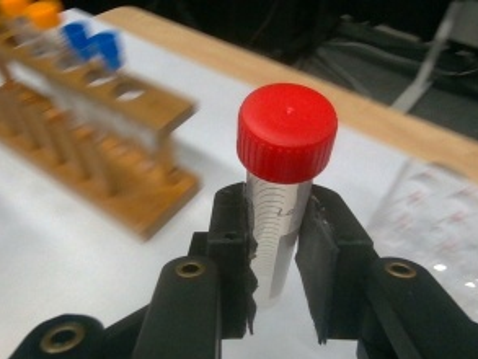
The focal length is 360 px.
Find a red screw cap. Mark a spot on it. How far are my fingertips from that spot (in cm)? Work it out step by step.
Where the fingertips would meet: pixel (267, 216), depth ≈ 11.2 cm
Red screw cap: pixel (286, 121), depth ≈ 6.5 cm
Ahead = object depth - fingertip depth = 6.5 - 11.2 = -4.7 cm
Right of the fingertips ≈ 0.0 cm
Down from the fingertips ≈ -2.0 cm
Straight-line distance = sqrt(ahead^2 + right^2 + down^2) = sqrt((-4.7)^2 + 0.0^2 + (-2.0)^2) = 5.1 cm
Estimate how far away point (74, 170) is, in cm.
28.7
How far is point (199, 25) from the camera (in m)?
1.491
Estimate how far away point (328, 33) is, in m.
1.808
